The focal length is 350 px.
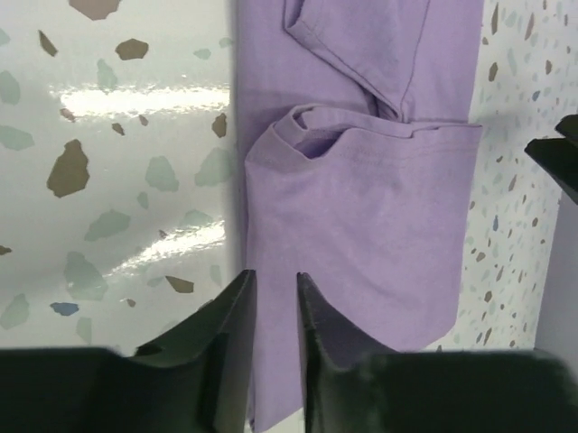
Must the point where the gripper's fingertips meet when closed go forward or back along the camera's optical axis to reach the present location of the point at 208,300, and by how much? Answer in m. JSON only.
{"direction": "forward", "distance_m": 0.056}

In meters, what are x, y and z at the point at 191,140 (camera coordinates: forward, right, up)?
(0.179, -0.052, 0.040)

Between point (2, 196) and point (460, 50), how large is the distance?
331 millimetres

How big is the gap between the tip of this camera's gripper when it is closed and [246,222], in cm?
6.0

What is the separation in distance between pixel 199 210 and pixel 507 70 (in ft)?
1.131

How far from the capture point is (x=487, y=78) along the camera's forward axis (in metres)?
0.333

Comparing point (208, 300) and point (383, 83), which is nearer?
point (208, 300)

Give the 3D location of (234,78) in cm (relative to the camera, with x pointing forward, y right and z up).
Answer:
(18.5, -3.2, 7.5)

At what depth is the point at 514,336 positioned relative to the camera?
1.772 ft

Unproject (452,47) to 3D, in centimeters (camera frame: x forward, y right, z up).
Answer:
(29.0, 13.1, 14.3)

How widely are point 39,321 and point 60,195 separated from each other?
0.190ft

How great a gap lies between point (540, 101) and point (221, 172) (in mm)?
416

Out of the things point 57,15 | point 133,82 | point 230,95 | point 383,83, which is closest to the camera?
point 57,15

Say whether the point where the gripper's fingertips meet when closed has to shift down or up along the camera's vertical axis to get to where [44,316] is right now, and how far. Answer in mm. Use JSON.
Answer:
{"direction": "down", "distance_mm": 19}

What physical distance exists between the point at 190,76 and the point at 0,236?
107 millimetres

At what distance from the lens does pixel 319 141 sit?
0.210 metres

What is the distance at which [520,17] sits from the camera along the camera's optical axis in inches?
13.63

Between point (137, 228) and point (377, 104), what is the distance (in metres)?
0.173

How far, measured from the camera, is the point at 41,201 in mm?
146

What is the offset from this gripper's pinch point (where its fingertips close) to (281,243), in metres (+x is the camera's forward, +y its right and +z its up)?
(0.063, 0.000, 0.010)

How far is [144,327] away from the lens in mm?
185

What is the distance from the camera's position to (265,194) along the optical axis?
0.195m

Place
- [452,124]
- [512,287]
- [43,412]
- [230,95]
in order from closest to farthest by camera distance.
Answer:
1. [43,412]
2. [230,95]
3. [452,124]
4. [512,287]

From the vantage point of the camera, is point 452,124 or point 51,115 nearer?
point 51,115

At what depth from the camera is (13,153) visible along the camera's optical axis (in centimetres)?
13.8

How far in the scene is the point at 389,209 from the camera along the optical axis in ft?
0.894

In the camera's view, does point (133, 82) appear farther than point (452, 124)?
No
